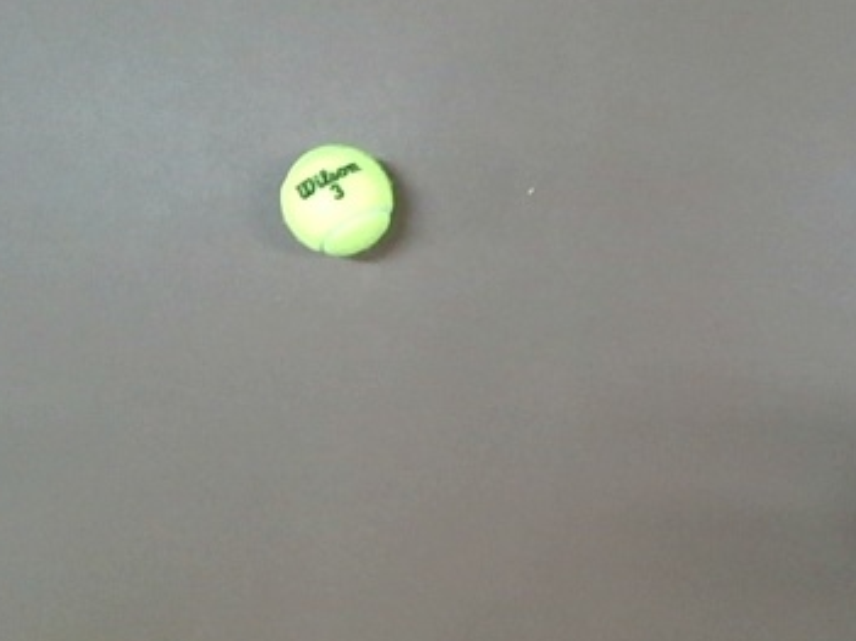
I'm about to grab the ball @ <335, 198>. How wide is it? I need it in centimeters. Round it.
Best guess: 7 cm.
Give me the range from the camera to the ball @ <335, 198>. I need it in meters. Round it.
That's 0.57 m.
